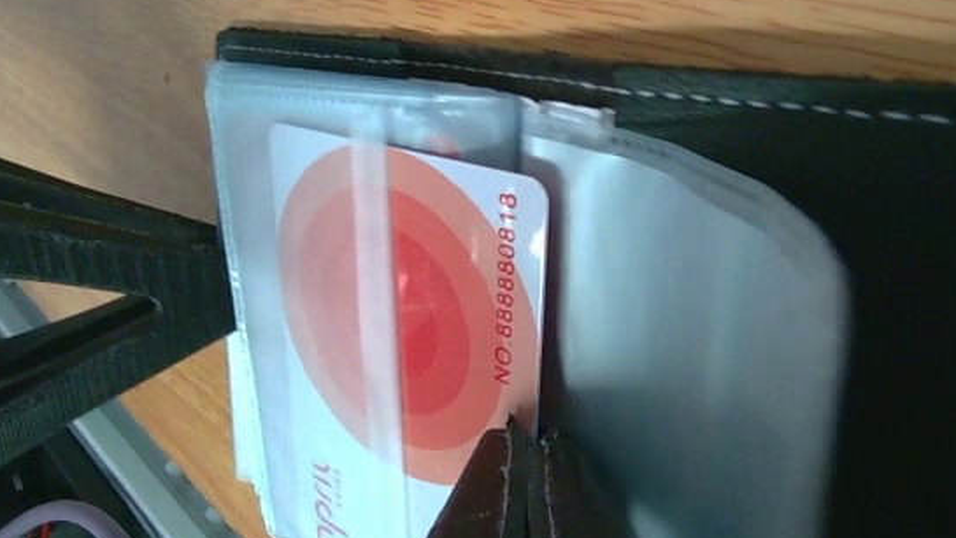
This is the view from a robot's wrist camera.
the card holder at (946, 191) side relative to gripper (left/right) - Right.
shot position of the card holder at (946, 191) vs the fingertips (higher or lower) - Higher.
